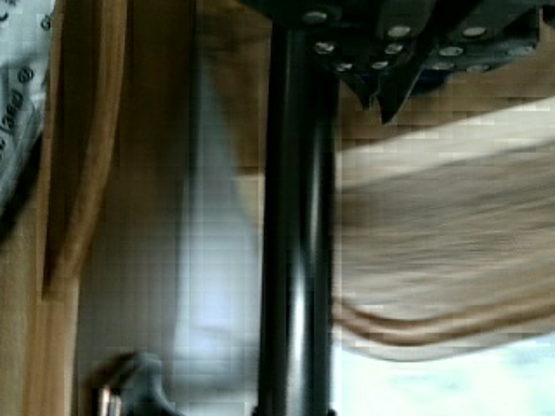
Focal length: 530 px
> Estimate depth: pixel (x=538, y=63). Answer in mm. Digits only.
226
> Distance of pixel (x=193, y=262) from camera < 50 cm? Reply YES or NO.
YES
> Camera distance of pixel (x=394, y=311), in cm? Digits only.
22.4
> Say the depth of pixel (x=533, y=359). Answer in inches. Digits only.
8.7
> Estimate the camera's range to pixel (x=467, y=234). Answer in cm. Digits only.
22.4
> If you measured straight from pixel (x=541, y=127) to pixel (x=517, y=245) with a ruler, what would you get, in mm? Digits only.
50
